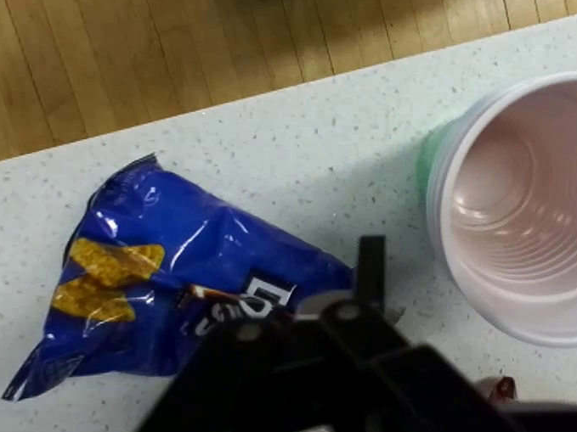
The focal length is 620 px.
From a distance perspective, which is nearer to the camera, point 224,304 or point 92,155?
point 224,304

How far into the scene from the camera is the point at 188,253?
0.296 metres

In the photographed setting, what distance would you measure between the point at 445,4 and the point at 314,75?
0.284m

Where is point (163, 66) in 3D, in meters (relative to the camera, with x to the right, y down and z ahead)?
(-0.226, -0.278, 1.205)

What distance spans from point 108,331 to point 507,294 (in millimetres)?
173

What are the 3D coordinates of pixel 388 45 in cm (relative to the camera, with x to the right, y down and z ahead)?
(19.1, -32.6, 116.9)

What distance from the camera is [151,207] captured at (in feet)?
0.984

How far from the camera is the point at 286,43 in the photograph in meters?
1.182

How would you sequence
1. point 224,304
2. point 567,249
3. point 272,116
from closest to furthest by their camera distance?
point 567,249 → point 224,304 → point 272,116

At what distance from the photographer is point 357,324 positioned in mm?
118

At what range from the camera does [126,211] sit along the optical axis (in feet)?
0.981

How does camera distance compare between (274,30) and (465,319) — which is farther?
(274,30)

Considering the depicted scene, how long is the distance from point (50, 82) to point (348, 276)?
1061mm

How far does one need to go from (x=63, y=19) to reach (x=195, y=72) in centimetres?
24.5

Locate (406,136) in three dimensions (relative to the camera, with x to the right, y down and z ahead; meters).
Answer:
(0.062, -0.042, 0.323)

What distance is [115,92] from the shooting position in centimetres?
122.0

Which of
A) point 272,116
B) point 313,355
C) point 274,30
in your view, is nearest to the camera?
point 313,355

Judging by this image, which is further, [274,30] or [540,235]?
[274,30]

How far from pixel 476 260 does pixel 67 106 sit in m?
1.089

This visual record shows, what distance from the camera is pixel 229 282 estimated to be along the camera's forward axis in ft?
0.972

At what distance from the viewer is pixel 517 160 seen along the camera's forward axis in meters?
0.304

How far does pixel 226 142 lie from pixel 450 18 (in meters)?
0.956

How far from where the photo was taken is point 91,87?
4.009ft
